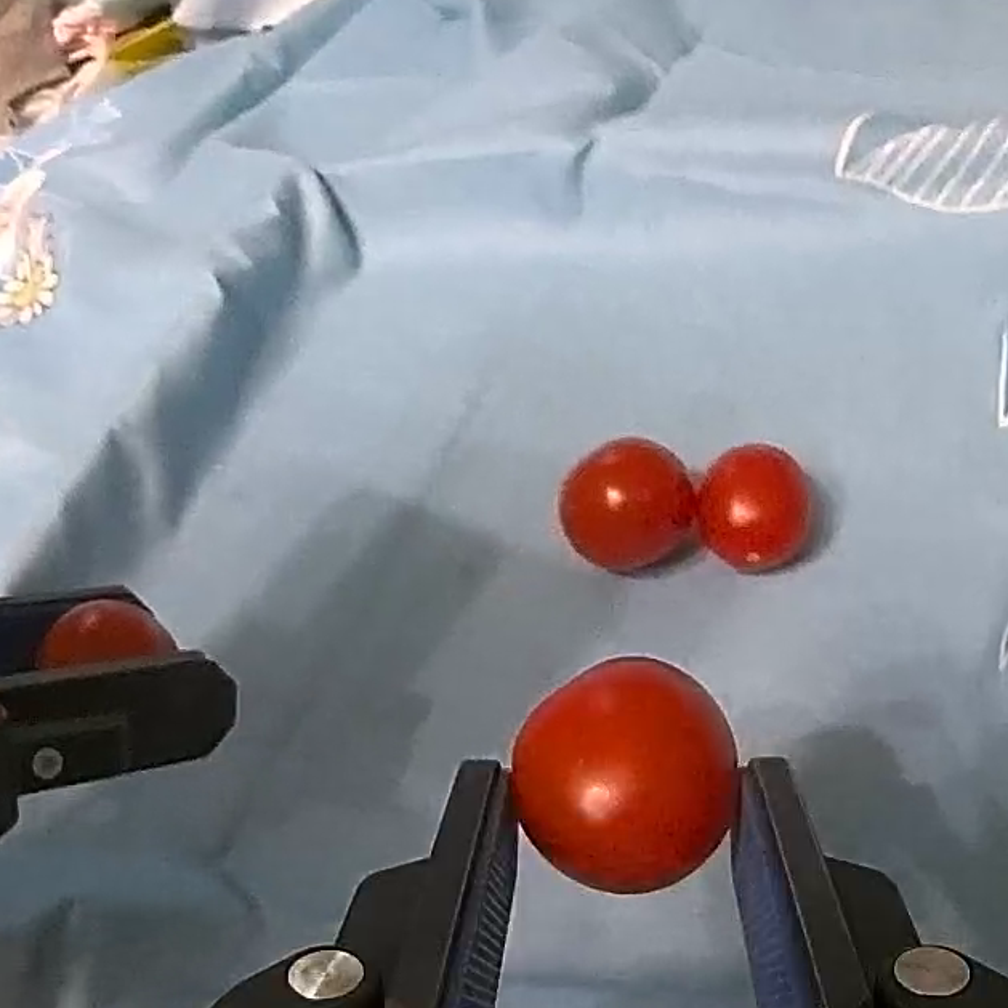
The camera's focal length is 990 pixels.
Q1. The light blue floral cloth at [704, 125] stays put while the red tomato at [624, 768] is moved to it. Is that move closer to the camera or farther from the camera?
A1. Farther

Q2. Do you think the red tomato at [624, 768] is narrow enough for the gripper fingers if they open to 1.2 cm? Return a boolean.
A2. False

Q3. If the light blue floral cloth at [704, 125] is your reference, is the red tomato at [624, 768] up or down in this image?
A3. Down

